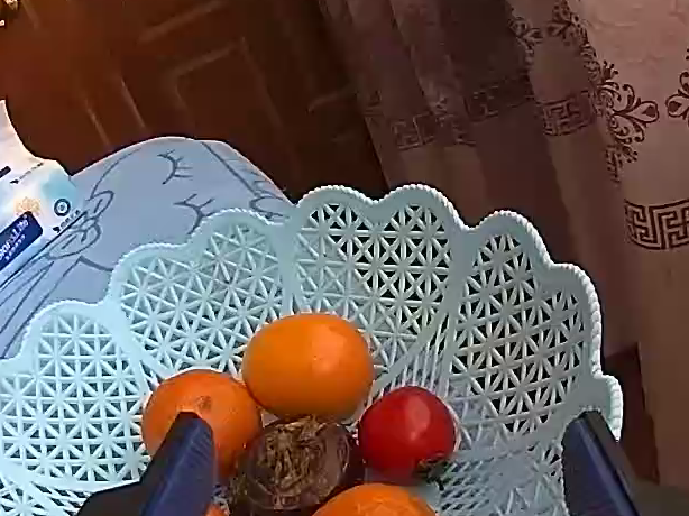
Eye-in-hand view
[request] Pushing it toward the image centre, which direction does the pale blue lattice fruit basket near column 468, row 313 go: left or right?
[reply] Left
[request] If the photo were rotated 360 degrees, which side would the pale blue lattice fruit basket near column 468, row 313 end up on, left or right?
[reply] Right
